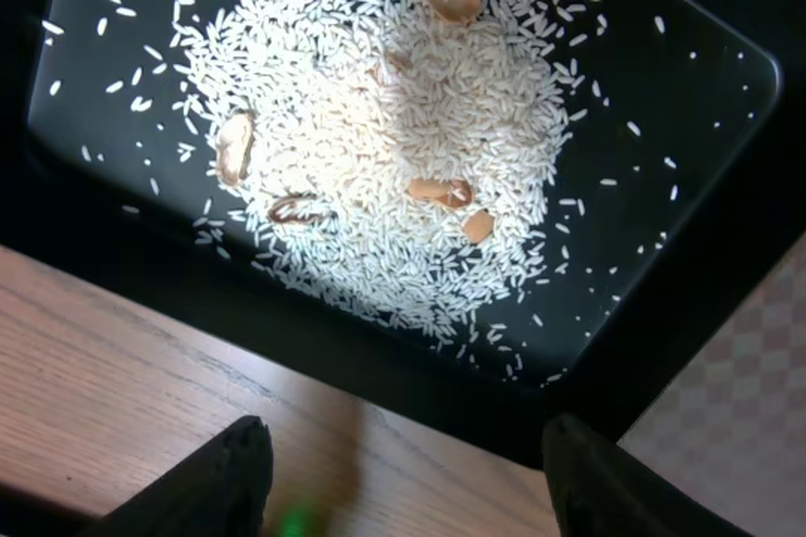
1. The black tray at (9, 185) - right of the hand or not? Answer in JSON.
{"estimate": false}
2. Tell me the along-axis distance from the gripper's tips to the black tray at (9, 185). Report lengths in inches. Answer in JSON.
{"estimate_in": 4}
